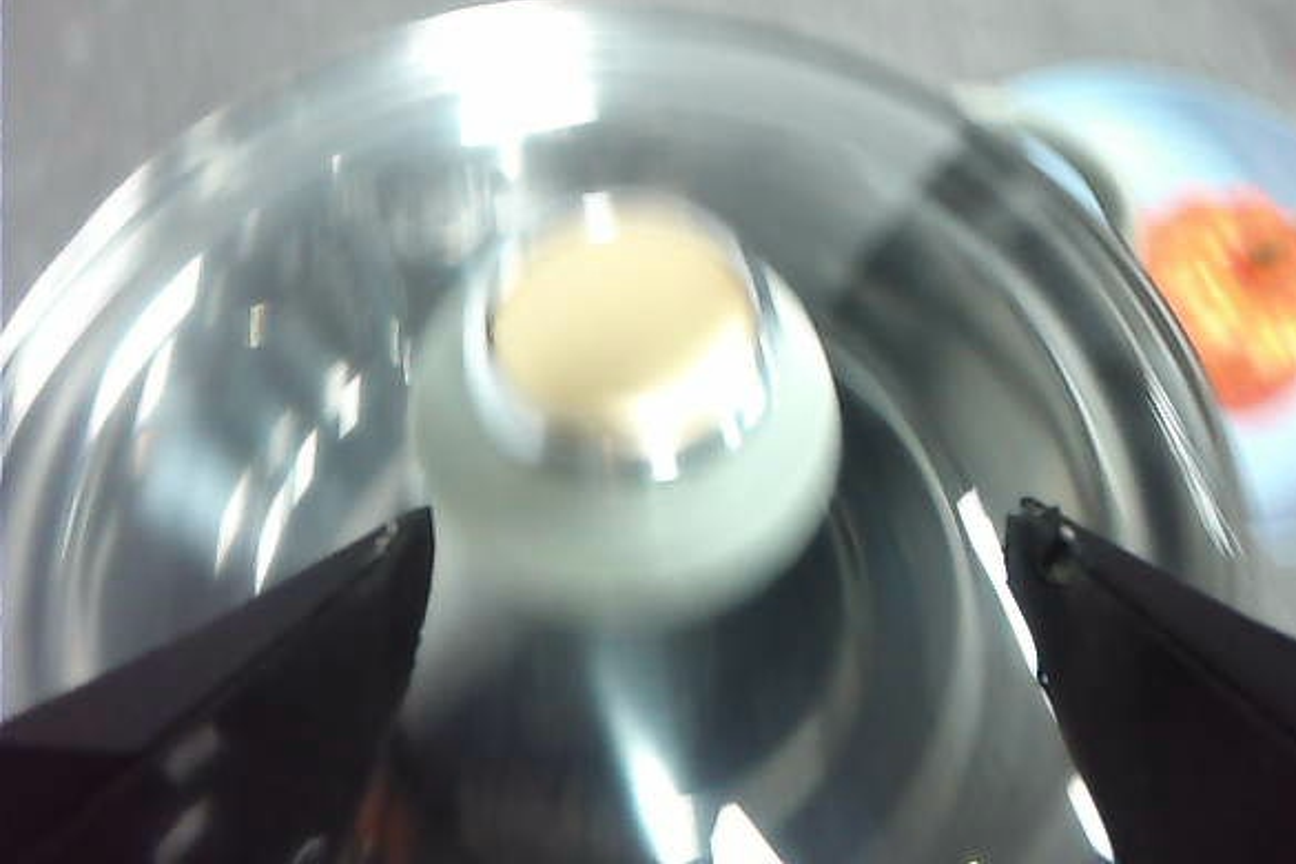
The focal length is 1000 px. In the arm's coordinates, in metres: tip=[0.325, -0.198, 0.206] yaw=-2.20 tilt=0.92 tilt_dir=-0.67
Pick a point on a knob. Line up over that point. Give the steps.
Knob: pixel (632, 386)
Spot straight below the gripper: (716, 601)
Offset right in the image ≈ -0.013 m
Offset up in the image ≈ 0.021 m
Image right, in the arm's axes = (cos(yaw), sin(yaw)) = (cos(-2.20), sin(-2.20)) = (-0.589, -0.808)
Image up, in the arm's axes = (-sin(yaw), cos(yaw)) = (0.808, -0.589)
Move = offset right * image right + offset up * image up = -0.013 * (-0.589, -0.808) + 0.021 * (0.808, -0.589) = (0.025, -0.002) m
Target = tip + move = (0.325, -0.198) + (0.025, -0.002) = (0.350, -0.200) m
Distance to move = sqrt(0.025^2 + (-0.002)^2) = 0.025 m
Lined up before the move (within 0.02 m)? 0.025 >= 0.02, so no
